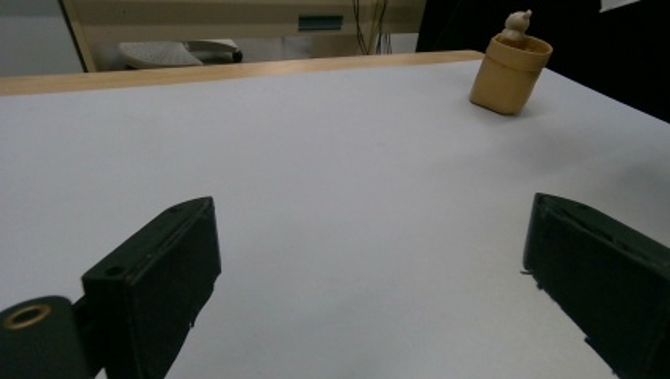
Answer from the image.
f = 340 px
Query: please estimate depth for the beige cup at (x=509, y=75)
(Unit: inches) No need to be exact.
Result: 15 inches
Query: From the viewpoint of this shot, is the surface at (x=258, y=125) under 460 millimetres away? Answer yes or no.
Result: Yes
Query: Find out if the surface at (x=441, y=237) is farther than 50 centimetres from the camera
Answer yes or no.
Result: No
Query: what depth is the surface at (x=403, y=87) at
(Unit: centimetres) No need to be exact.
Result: 45 centimetres
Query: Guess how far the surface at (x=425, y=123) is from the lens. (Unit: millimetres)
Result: 374 millimetres
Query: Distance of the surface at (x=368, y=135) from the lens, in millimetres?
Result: 342 millimetres
